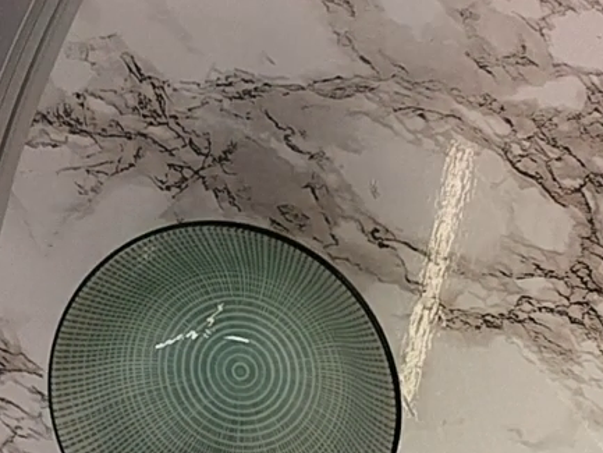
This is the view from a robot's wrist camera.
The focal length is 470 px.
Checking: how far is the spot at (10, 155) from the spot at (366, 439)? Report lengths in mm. 211
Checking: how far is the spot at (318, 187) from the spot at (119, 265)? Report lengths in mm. 89
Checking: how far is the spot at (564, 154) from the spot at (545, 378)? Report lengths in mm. 102
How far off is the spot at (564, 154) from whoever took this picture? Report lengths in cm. 19.0
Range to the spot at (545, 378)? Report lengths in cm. 17.8
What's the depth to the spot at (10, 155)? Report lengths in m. 0.209
